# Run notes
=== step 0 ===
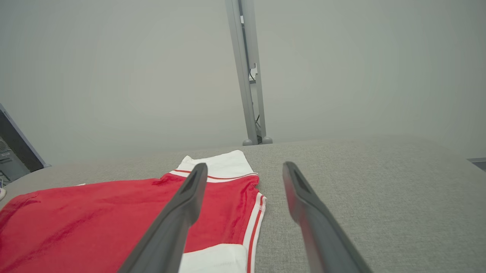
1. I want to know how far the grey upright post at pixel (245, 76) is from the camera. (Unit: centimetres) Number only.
61.4
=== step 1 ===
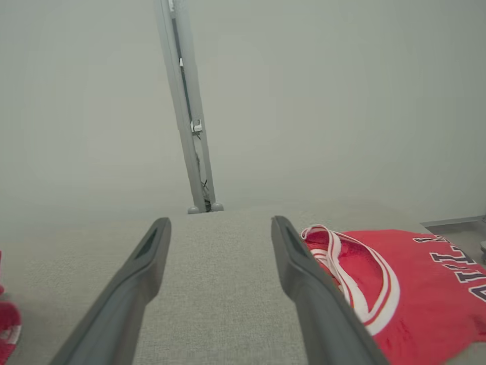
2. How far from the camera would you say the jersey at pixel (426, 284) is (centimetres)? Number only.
26.2
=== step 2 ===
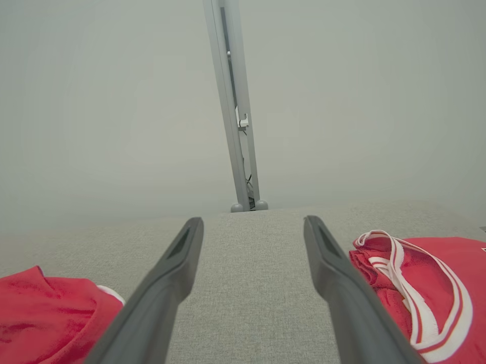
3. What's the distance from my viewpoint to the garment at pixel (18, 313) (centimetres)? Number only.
22.6
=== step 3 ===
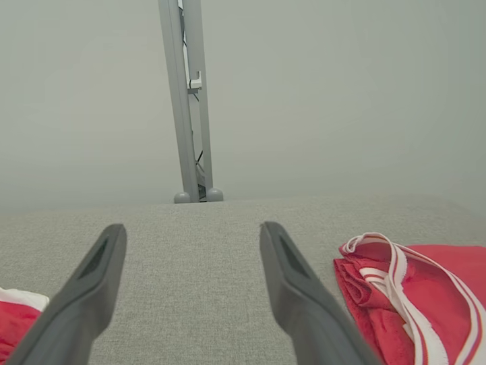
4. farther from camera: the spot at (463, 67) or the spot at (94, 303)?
spot at (463, 67)
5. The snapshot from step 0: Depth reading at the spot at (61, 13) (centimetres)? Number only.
54.3
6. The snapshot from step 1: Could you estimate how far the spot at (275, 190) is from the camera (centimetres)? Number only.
79.8
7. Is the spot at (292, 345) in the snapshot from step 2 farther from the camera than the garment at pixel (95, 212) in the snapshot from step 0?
Nope
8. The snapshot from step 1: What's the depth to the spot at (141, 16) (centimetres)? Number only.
59.0
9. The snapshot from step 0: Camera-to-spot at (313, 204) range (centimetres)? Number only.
7.8
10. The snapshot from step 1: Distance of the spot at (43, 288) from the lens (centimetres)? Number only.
30.6
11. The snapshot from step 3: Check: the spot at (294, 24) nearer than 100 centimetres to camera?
Yep
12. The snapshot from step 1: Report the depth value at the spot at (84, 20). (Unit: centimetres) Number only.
57.4
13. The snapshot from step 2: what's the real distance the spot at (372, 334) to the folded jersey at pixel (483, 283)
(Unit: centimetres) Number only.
26.8
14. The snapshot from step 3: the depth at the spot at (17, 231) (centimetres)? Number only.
40.6
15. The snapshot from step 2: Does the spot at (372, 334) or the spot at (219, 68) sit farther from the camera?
spot at (219, 68)
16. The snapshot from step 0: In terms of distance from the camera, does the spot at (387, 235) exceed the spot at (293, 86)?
Nope
